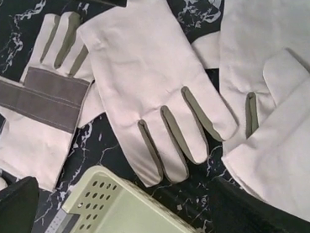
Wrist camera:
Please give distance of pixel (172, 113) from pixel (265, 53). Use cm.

12.8

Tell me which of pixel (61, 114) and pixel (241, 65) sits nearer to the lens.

pixel (241, 65)

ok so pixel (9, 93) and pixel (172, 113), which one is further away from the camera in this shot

pixel (9, 93)

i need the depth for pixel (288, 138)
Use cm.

35.0

